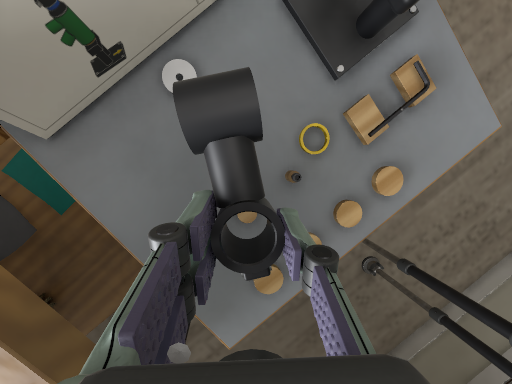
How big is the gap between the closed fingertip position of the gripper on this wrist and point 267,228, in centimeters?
2.4

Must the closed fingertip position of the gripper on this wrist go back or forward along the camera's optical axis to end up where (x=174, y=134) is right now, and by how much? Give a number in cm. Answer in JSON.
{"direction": "forward", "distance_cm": 11.9}

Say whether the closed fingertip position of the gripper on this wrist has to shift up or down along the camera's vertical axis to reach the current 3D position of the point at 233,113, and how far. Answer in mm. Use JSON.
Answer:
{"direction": "up", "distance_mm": 64}

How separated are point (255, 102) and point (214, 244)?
0.248 ft

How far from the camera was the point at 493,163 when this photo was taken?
119.3 cm

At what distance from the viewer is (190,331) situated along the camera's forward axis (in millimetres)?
1126

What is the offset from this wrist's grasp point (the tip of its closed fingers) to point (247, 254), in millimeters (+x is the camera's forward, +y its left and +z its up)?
(2, 0, -12)

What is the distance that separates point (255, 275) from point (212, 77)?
0.11 meters

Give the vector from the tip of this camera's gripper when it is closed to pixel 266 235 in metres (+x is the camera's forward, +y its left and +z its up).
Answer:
(0.014, -0.012, -0.003)

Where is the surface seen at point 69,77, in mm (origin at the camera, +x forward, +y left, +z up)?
(203, 172, 106)

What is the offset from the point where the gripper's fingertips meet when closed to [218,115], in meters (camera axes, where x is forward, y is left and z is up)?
(-0.022, 0.013, 0.063)

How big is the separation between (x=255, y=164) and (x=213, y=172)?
24 mm

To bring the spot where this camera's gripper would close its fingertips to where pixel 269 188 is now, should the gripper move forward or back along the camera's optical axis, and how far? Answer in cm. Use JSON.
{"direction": "forward", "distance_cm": 14.0}

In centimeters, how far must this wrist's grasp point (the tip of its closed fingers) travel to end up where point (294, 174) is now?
13.1

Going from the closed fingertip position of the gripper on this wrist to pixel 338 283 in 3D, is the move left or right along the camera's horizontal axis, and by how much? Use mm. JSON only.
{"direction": "right", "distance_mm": 37}

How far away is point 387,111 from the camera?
27.4 cm

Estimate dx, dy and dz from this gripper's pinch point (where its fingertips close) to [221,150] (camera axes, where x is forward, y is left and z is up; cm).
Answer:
(-1.5, 1.3, 4.7)

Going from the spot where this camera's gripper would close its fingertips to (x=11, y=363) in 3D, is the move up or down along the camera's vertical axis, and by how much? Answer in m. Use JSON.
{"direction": "down", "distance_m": 0.087}

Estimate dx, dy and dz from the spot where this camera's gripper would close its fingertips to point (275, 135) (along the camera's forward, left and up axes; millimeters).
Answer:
(132, -28, 93)

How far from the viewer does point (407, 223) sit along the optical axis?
1.18 meters
